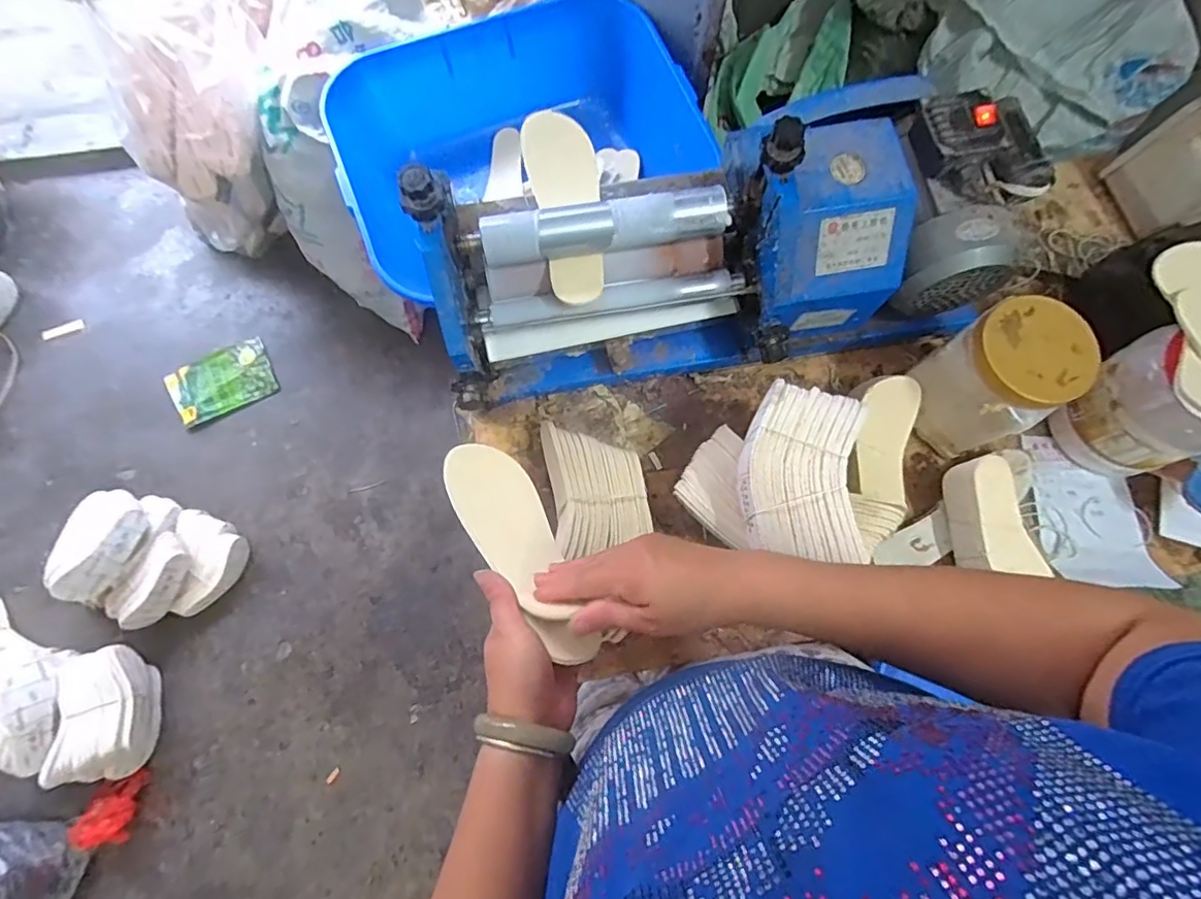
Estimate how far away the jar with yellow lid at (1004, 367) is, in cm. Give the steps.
Endpoints: (915, 432), (1086, 322)
Actual span ≈ 22.9 cm
Span in pixels = √((1086 − 915)² + (432 − 322)²) = 203 px
Focal length ≈ 570 px
Depth = focal length × actual span / span in pixels = 570 × 22.9 / 203 = 64.3 cm
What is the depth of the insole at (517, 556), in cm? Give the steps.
Endpoints: (467, 444), (577, 664)
Actual span ≈ 20.6 cm
Span in pixels = √((577 − 467)² + (664 − 444)²) = 246 px
Depth = focal length × actual span / span in pixels = 570 × 20.6 / 246 = 47.7 cm
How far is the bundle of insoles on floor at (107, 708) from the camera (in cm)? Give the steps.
Endpoints: (109, 645), (109, 780)
Actual span ≈ 28.7 cm
Span in pixels = 780 − 645 = 135 px
Depth = focal length × actual span / span in pixels = 570 × 28.7 / 135 = 121.2 cm
